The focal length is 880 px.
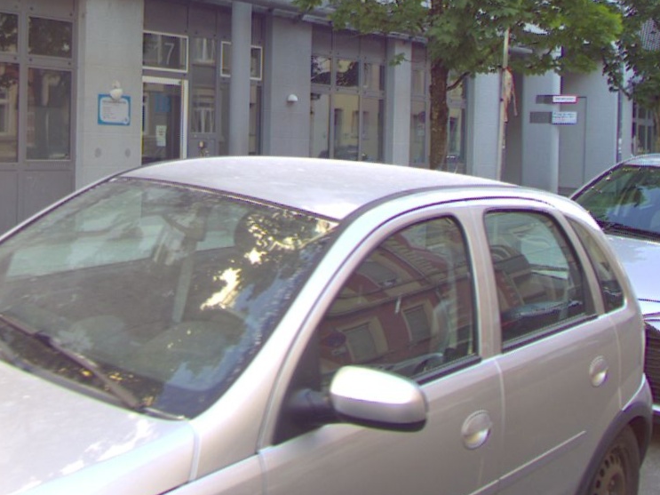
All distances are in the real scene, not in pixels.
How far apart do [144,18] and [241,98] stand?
6.14ft

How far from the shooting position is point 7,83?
41.2 feet

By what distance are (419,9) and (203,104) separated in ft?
21.5

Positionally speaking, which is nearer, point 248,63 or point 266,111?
point 266,111

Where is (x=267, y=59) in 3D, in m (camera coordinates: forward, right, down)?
(14.67, -1.02, -2.99)

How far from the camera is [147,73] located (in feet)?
41.1

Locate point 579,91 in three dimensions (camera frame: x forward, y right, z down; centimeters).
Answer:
(2892, 739, -462)

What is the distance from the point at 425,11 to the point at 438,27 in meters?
2.15

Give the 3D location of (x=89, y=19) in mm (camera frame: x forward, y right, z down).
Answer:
(11351, -3193, -2943)

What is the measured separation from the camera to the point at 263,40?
14560 millimetres

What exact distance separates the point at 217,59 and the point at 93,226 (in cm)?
1140

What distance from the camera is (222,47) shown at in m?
13.8

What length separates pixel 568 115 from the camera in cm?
2492

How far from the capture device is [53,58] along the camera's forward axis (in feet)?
36.3

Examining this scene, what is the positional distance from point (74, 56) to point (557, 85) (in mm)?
16608

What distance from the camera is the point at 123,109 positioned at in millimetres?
11973

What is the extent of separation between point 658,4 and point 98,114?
35.0ft

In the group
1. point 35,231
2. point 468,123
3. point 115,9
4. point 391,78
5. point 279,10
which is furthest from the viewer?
point 468,123

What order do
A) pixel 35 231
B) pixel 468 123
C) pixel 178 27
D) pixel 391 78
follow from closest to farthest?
pixel 35 231 < pixel 178 27 < pixel 391 78 < pixel 468 123

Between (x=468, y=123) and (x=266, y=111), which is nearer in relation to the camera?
(x=266, y=111)

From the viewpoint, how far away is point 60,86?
38.6 ft

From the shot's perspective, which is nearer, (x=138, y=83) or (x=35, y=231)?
(x=35, y=231)

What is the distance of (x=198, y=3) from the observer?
13236 mm
